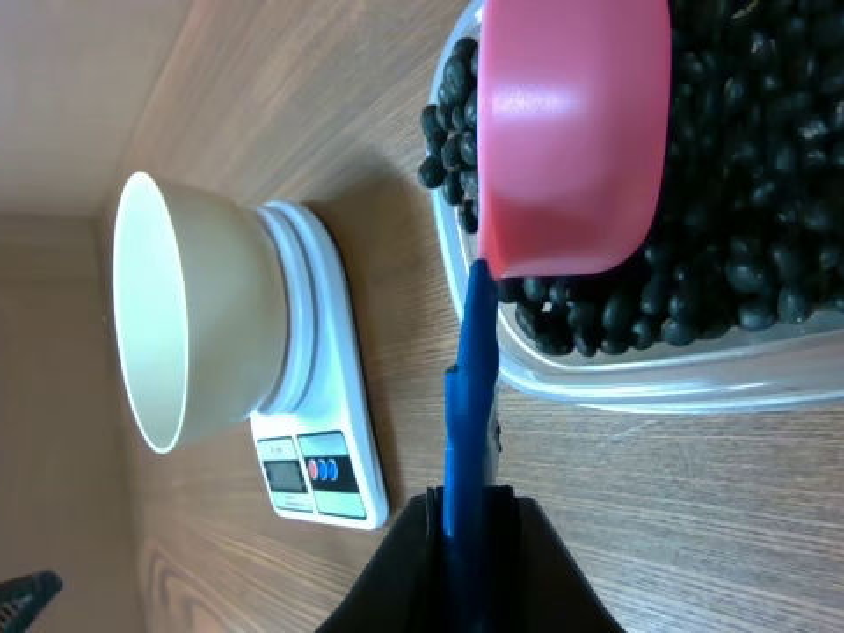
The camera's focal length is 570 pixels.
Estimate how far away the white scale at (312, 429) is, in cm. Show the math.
Actual size ≈ 20.8 cm
Opposite edges: (270, 203), (330, 523)
Apparent size = √((330 − 270)² + (523 − 203)²) = 326 px
Distance = focal length × actual size / apparent size = 570 × 20.8 / 326 = 36.4 cm
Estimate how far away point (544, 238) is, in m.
0.120
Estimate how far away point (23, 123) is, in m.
0.688
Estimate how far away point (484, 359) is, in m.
0.086
